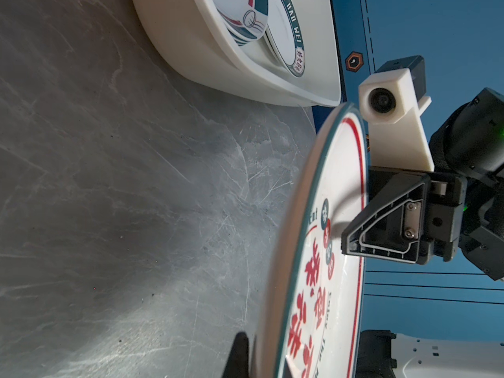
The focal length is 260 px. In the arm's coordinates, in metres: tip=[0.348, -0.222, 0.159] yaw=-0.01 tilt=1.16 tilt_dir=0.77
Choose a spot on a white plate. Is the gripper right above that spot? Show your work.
White plate: at (309, 322)
Going straight down, the gripper lands at: (57, 313)
Gap right in the picture ≈ 0.043 m
Gap up in the picture ≈ 0.001 m
Picture right, in the arm's axes = (cos(yaw), sin(yaw)) = (cos(-0.01), sin(-0.01)) = (1.000, -0.010)
Picture up, in the arm's axes = (-sin(yaw), cos(yaw)) = (0.010, 1.000)
Move = gap right × picture right + gap up × picture up = 0.043 × (1.000, -0.010) + 0.001 × (0.010, 1.000) = (0.043, 0.001) m
New position = tip + move = (0.348, -0.222) + (0.043, 0.001) = (0.391, -0.221) m
Length of the move = √(0.043² + 0.001²) = 0.043 m
Lined up (within 0.02 m)? 0.043 ≥ 0.02, so no
